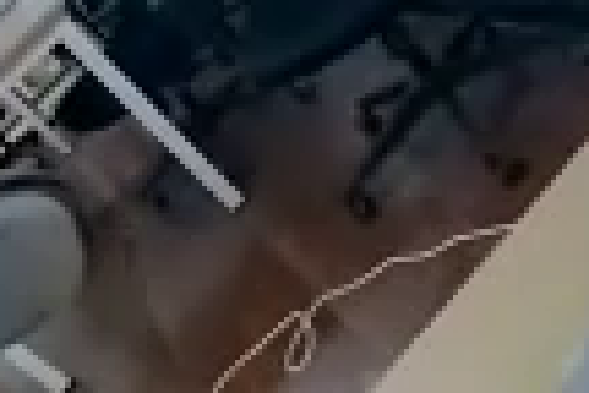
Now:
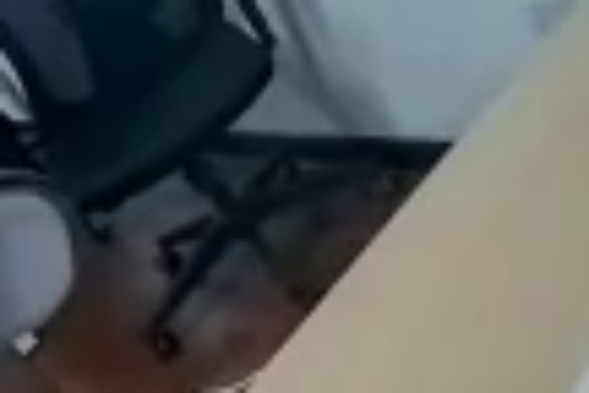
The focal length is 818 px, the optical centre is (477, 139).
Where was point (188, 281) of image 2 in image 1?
[386, 142]
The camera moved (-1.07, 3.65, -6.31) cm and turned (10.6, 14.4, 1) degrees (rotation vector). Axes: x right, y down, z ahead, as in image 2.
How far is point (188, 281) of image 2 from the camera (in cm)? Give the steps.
In image 1: (386, 142)
Lens distortion: too large to triangulate
Depth by eye ≈ 187.8 cm
